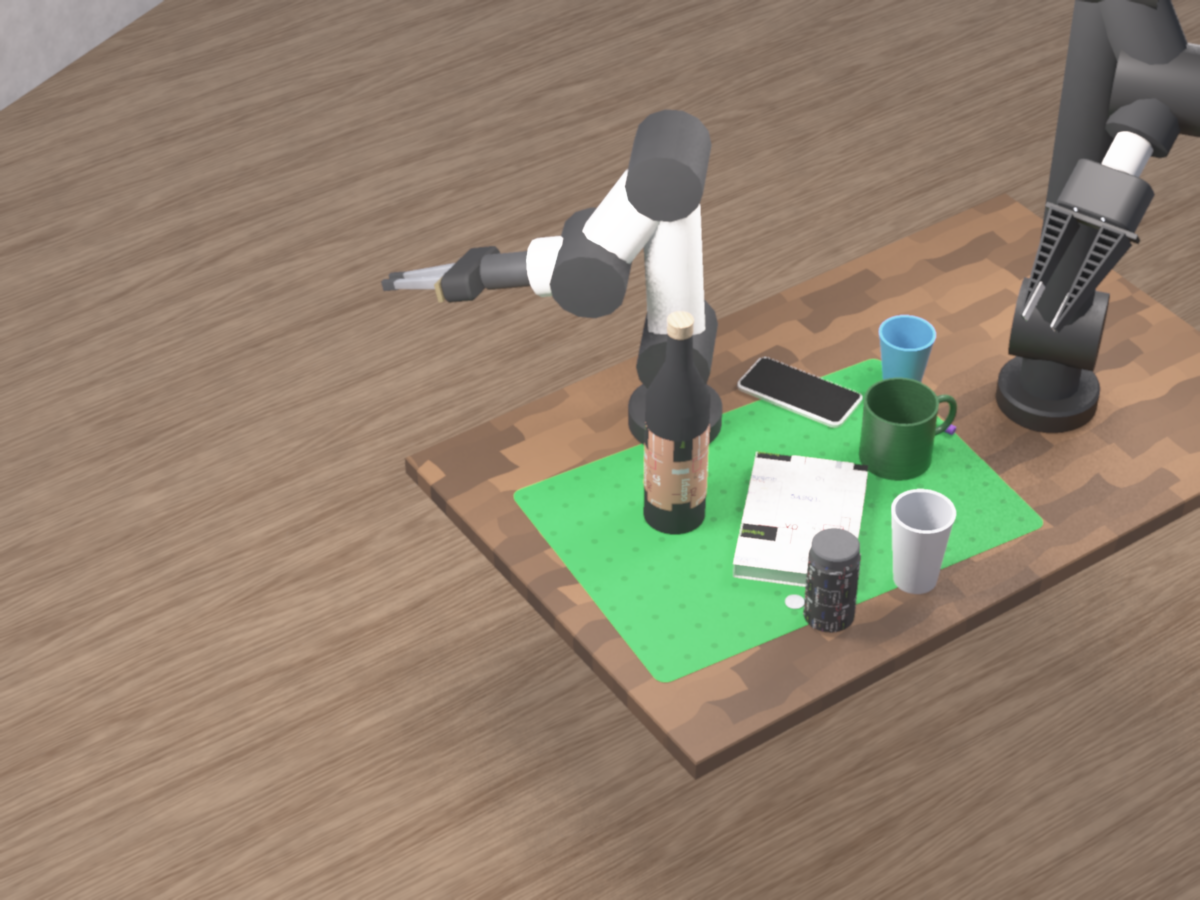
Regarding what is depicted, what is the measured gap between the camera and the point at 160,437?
13.360 ft

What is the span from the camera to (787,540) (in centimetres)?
285.6

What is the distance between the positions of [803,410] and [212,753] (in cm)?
108.5

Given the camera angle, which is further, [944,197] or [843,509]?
[944,197]

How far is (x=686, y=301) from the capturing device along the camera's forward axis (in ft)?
9.44

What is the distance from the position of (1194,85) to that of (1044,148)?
2.15 metres

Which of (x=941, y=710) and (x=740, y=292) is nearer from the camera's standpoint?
(x=941, y=710)

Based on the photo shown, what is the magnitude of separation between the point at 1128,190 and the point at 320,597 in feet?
5.39

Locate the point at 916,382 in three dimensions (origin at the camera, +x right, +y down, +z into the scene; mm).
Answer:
(391, -83, 2971)

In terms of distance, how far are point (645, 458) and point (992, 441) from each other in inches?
18.68

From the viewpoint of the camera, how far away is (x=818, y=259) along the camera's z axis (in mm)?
4452

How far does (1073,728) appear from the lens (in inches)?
141.24

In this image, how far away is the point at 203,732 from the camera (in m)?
3.58

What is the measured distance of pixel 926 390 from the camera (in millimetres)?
2966

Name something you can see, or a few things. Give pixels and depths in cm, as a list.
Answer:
- book [794,513]: 289.1 cm
- bottle [676,437]: 279.1 cm

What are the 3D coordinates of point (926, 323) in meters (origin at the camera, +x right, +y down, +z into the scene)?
(0.418, -0.162, 3.079)

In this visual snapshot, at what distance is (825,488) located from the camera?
2.92 meters

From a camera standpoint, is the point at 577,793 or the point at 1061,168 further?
the point at 577,793
